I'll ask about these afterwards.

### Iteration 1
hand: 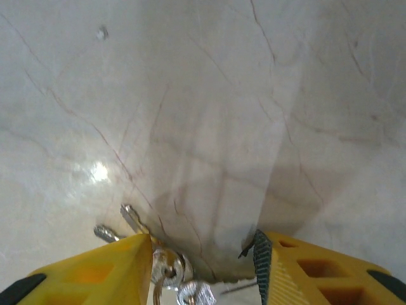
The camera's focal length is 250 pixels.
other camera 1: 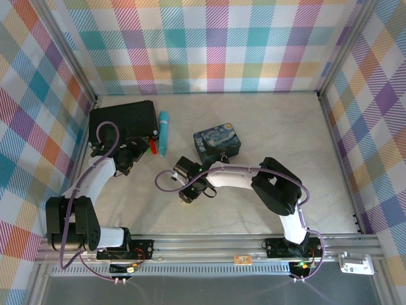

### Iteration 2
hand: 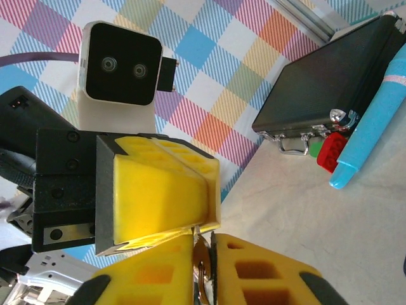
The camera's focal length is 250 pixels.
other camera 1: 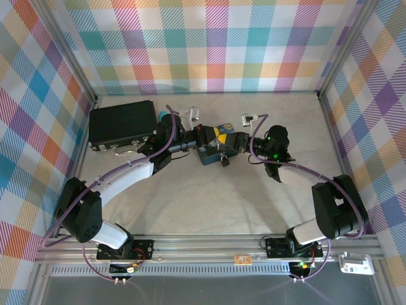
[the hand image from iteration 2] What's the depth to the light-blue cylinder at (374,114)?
34.9 centimetres
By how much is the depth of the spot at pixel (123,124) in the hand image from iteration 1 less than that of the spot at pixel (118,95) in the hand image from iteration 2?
6.0 centimetres
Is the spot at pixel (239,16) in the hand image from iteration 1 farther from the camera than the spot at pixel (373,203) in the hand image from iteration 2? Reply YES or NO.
NO
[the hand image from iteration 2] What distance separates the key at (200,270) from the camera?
8.6 centimetres
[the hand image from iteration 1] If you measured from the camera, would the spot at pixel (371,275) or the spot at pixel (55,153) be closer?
the spot at pixel (371,275)
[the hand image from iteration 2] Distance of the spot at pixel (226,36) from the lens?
70.6 centimetres
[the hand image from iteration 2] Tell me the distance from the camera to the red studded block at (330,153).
39.6 centimetres
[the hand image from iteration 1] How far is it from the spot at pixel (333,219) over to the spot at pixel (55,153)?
10.8 centimetres
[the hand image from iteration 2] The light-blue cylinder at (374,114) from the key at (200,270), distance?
37.3 centimetres
